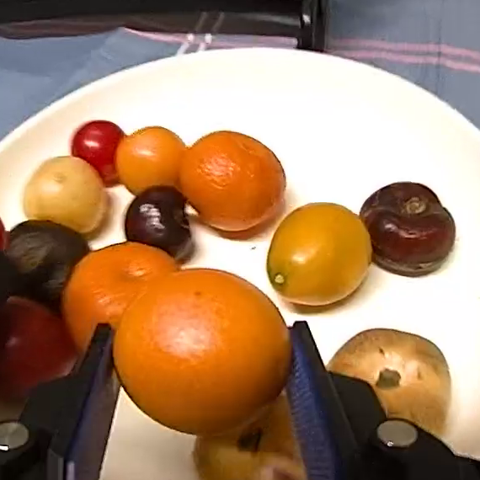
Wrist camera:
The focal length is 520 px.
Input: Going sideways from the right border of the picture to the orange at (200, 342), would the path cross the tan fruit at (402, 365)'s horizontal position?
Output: yes
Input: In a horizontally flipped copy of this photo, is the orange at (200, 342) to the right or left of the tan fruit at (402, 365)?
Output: right
